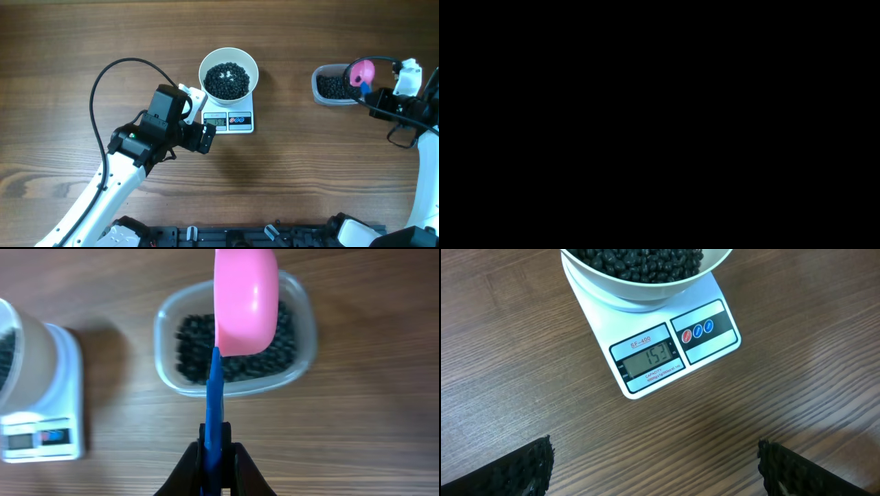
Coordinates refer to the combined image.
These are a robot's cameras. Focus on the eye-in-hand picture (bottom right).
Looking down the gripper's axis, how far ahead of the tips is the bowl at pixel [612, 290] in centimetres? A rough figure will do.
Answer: roughly 12cm
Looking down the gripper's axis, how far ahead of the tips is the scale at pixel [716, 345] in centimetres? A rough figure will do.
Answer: roughly 17cm
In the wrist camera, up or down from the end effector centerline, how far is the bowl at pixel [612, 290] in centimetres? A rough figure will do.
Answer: 5cm up
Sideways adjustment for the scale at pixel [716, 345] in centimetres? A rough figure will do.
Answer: 6cm to the right
